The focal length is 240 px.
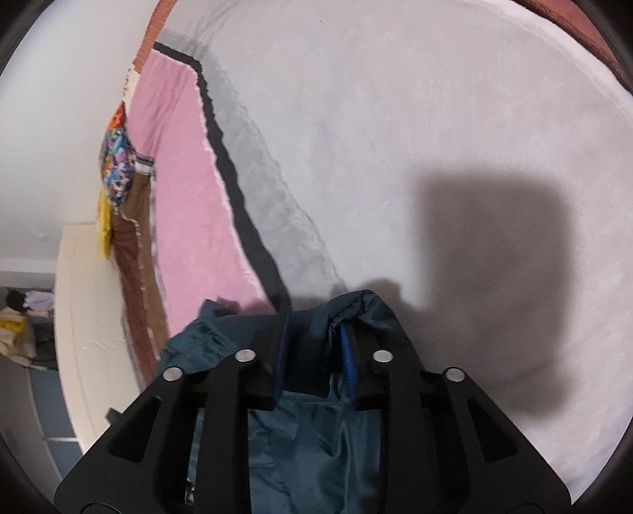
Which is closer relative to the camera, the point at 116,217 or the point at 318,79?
the point at 318,79

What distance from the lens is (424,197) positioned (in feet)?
0.414

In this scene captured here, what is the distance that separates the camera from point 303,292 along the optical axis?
0.616 feet

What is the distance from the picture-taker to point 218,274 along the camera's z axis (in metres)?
0.276

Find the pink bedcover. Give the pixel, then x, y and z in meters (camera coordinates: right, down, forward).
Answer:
[186,189], at (-0.220, -0.109, 0.366)

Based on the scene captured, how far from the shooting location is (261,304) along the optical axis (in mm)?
222

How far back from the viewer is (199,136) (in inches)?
13.58

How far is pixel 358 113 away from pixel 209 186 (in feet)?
0.747

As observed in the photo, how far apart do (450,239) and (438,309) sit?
4.0 centimetres

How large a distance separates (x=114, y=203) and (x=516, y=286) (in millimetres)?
1191

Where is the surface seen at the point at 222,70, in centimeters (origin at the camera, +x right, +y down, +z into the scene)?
(-16.8, -33.4, 32.4)

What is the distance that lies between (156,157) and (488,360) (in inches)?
34.29

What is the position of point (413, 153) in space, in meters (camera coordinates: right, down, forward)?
(0.060, -0.060, 0.129)

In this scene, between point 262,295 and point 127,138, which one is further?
point 127,138

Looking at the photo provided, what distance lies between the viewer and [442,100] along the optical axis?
11.2 cm

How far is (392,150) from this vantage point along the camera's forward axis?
138mm

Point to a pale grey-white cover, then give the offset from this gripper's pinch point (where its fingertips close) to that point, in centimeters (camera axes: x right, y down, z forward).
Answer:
[395,138], offset (5.1, -10.9, 0.6)

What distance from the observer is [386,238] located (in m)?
0.143

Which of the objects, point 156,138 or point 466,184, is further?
point 156,138
